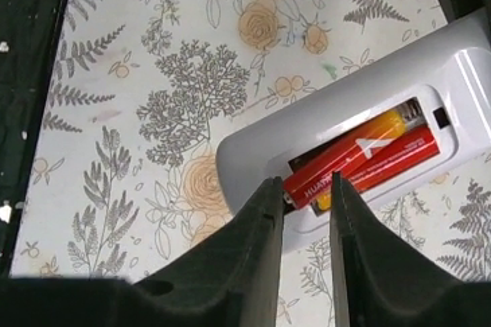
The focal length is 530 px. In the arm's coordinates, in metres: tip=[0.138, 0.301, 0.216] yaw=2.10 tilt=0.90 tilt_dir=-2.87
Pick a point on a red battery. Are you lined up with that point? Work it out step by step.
Red battery: pixel (416, 147)
Spot straight below the gripper: (294, 182)
Gap right in the image ~ 0.038 m
Gap up in the image ~ 0.010 m
Image right, in the arm's axes = (cos(yaw), sin(yaw)) = (cos(2.10), sin(2.10)) = (-0.505, 0.863)
Image up, in the arm's axes = (-sin(yaw), cos(yaw)) = (-0.863, -0.505)
Move = gap right * image right + gap up * image up = 0.038 * (-0.505, 0.863) + 0.010 * (-0.863, -0.505) = (-0.028, 0.028) m
Target = tip + move = (0.138, 0.301) + (-0.028, 0.028) = (0.110, 0.329) m
Distance to move = sqrt((-0.028)**2 + 0.028**2) = 0.040 m
Lined up (within 0.02 m)? 0.040 >= 0.02, so no
